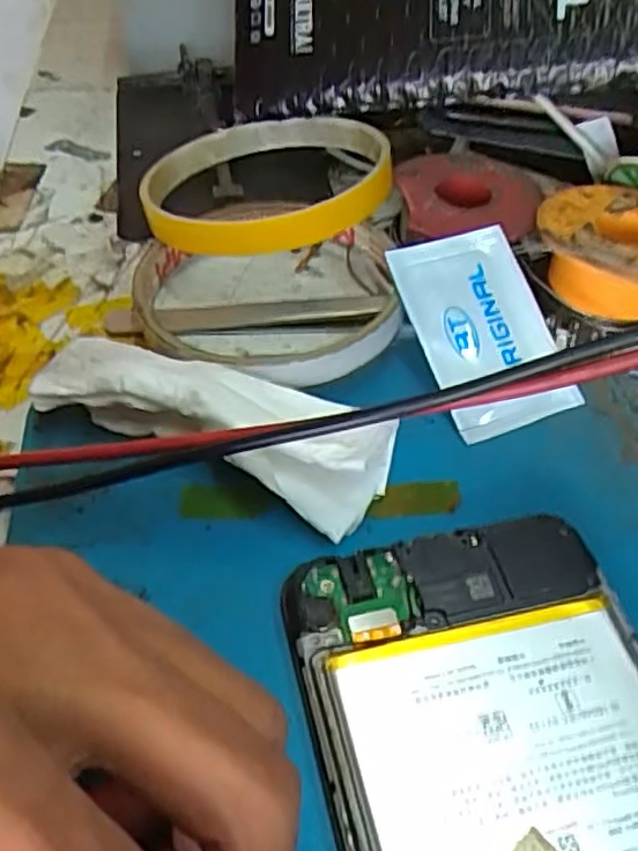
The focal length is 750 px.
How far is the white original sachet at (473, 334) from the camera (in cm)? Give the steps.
Edge pixels: (441, 239), (525, 426)
True size: about 5.9 cm
Apparent size = sqrt((525 - 441)^2 + (426 - 239)^2) = 205 px
Depth = focal length * true size / apparent size = 750 * 5.9 / 205 = 21.6 cm
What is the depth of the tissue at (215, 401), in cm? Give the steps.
Edge pixels: (33, 377), (384, 491)
True size: about 9.3 cm
Apparent size = sqrt((384 - 33)^2 + (491 - 377)^2) = 369 px
Depth = focal length * true size / apparent size = 750 * 9.3 / 369 = 18.9 cm
